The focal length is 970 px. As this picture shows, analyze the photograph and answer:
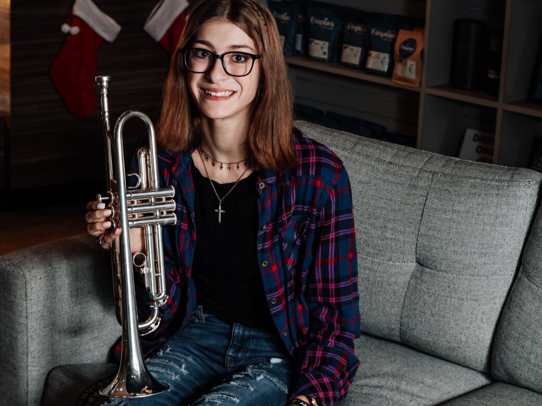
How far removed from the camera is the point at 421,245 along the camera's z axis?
217 cm

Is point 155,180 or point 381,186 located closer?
point 155,180

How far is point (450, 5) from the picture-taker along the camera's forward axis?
13.2ft

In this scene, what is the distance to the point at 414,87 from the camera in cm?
408

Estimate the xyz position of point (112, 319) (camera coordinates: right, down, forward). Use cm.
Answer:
(-37, 27, 225)

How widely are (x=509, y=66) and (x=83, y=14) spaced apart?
6.49 ft

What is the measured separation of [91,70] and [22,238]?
0.89 meters

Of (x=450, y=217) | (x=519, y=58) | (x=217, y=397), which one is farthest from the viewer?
(x=519, y=58)

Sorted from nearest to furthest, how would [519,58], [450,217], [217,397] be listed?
[217,397] < [450,217] < [519,58]

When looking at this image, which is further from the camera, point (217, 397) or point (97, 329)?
point (97, 329)

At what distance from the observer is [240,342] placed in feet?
6.55

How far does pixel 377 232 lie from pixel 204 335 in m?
0.48

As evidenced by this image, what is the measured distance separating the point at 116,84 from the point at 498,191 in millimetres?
2987

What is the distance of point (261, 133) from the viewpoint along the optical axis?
1965mm

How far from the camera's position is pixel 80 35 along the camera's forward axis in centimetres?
452

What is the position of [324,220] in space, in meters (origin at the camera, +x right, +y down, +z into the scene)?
(0.11, 0.04, 1.96)

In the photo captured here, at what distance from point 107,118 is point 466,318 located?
902 millimetres

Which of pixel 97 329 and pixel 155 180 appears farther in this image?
pixel 97 329

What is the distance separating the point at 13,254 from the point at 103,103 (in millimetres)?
555

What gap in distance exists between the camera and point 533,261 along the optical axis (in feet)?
6.71

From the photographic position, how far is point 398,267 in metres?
2.21

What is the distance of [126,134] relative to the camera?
4901 mm

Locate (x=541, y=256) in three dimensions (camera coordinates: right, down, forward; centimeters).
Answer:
(56, 11, 203)
